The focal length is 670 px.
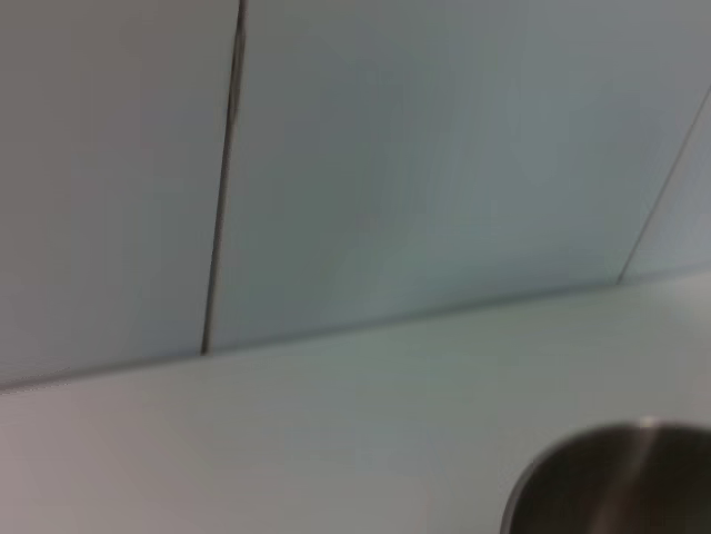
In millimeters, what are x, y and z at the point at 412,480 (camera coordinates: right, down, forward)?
(35, 112, 363)

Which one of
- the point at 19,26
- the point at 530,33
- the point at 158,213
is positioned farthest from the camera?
the point at 530,33

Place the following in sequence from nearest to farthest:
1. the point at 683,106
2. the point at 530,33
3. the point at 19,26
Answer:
1. the point at 19,26
2. the point at 530,33
3. the point at 683,106

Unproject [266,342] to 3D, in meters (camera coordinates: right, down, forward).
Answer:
(-0.053, 0.047, 0.440)

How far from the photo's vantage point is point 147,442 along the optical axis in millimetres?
352

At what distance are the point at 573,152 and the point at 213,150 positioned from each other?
278mm

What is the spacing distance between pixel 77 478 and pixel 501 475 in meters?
0.221

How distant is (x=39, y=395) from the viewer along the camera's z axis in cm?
36.6

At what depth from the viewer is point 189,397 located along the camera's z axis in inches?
15.17

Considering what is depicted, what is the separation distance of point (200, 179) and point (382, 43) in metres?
0.123

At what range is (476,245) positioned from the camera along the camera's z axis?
0.497 meters

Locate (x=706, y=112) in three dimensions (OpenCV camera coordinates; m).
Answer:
(0.291, -0.128, 0.556)

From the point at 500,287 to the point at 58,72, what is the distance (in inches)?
14.17

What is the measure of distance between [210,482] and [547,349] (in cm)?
27.0

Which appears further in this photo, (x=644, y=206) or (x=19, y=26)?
(x=644, y=206)

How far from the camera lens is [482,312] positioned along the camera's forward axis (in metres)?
0.527

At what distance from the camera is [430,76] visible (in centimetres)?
39.7

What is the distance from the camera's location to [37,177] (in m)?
0.315

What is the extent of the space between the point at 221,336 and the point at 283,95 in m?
0.154

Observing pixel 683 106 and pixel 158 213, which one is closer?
pixel 158 213

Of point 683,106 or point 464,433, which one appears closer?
point 464,433

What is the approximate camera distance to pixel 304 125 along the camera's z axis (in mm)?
371

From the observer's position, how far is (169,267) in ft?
1.230
